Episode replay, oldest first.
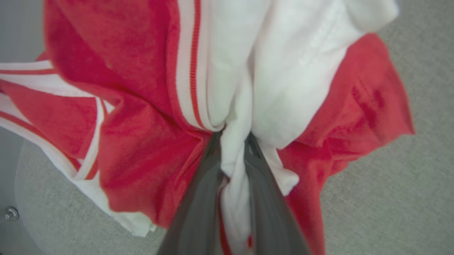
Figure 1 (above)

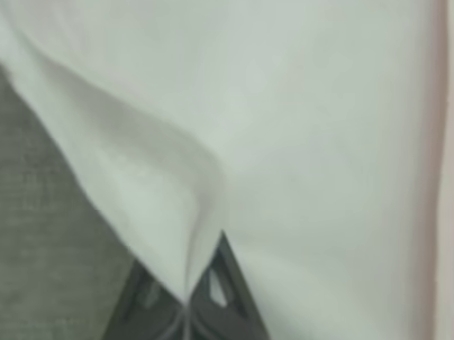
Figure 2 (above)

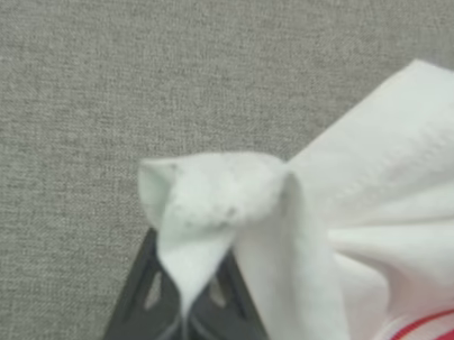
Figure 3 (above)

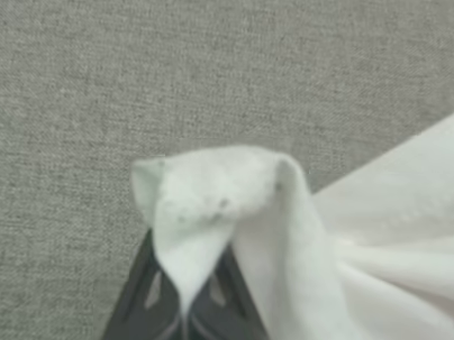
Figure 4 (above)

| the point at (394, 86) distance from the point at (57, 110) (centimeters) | 11.0 |
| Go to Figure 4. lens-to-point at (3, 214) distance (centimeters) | 13.6 |
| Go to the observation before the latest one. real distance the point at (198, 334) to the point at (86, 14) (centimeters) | 15.7 |
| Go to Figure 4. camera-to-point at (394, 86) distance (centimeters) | 19.0 |
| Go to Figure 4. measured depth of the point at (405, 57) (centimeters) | 19.8 |
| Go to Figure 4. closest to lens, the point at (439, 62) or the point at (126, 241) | point at (126, 241) |
